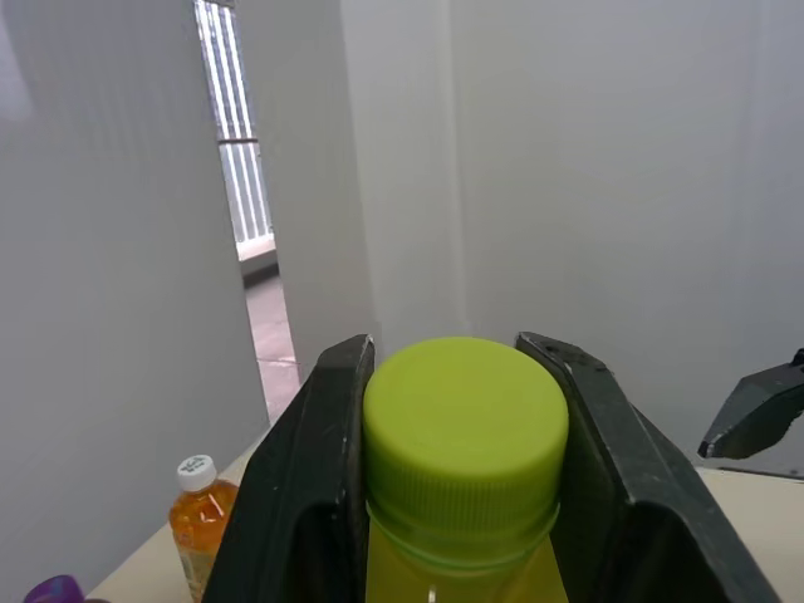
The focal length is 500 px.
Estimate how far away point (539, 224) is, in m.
0.803
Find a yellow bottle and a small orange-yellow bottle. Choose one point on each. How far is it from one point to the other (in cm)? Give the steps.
Yellow bottle: pixel (467, 420), depth ≈ 6.8 cm
Small orange-yellow bottle: pixel (202, 508), depth ≈ 36.5 cm
Difference across the image ≈ 20.9 cm
Depth difference = 36.5 − 6.8 = 29.7 cm
Straight-line distance = √(difference across the image² + depth difference²) = √(20.9² + 29.7²) = 36.3 cm
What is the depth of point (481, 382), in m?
0.075
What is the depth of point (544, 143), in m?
0.772
